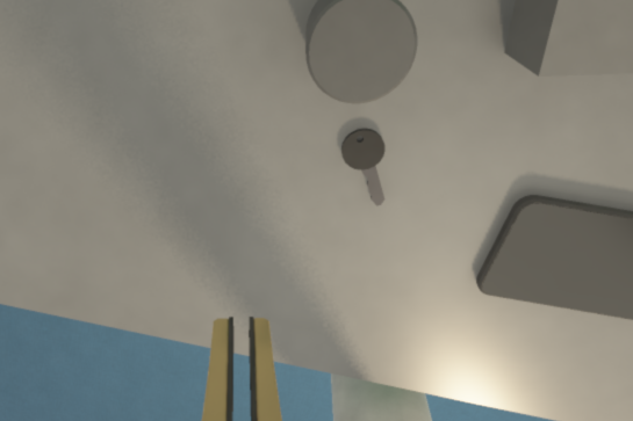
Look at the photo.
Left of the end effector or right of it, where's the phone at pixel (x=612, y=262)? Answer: Right.
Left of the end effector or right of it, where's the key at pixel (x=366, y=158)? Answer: Right.
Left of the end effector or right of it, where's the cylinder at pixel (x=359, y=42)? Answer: Right.
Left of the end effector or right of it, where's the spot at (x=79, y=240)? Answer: Left.
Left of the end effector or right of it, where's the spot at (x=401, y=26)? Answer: Right.
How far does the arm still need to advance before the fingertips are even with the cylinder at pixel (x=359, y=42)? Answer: Roughly 12.0 centimeters.
